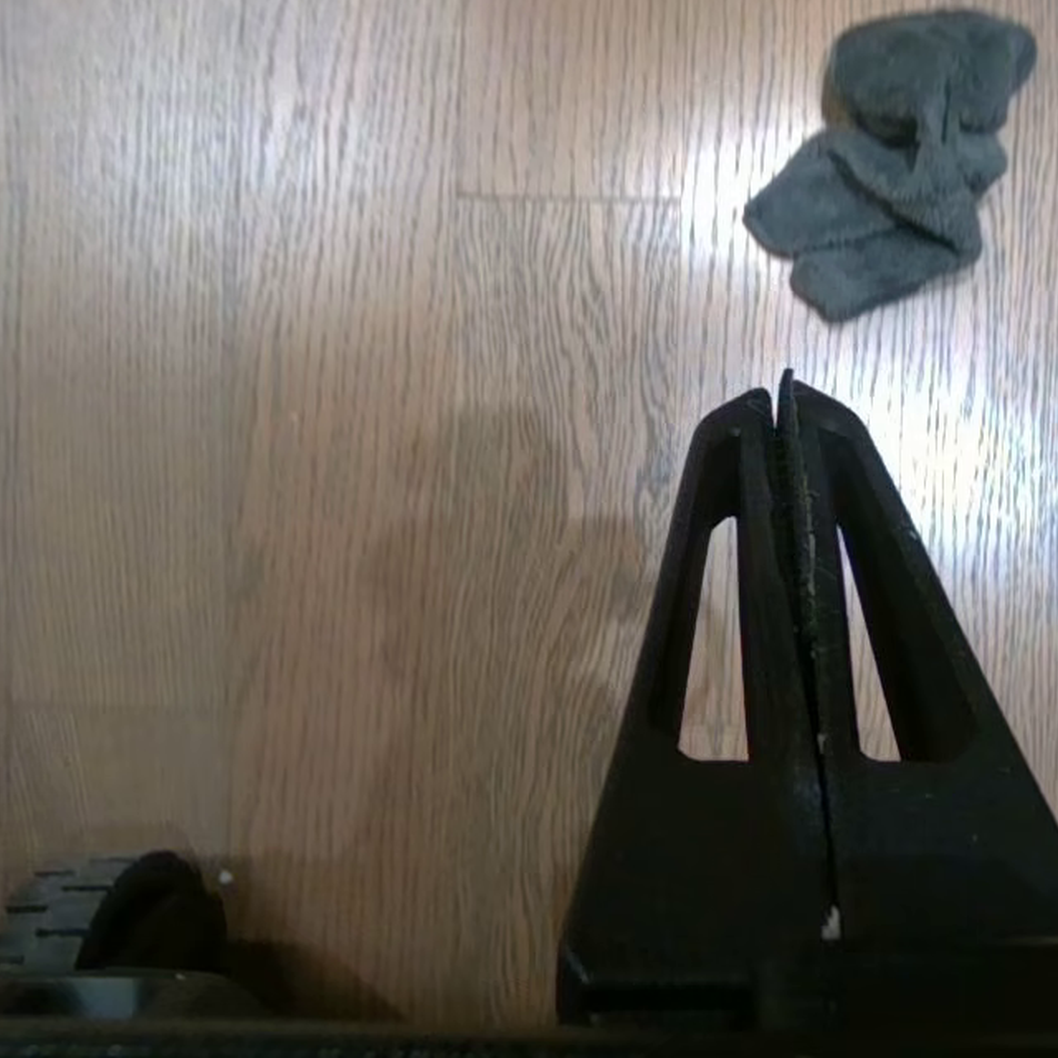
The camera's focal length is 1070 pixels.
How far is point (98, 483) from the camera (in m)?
0.604
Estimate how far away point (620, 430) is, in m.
0.595
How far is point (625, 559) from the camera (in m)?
0.594
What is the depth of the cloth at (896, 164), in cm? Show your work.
True size: about 18.3 cm
Endpoints: (817, 311), (980, 10)
Size in the image = sqrt((980 - 817)^2 + (311 - 10)^2) = 342 px
Depth = focal length * true size / size in the image = 1070 * 18.3 / 342 = 57.3 cm
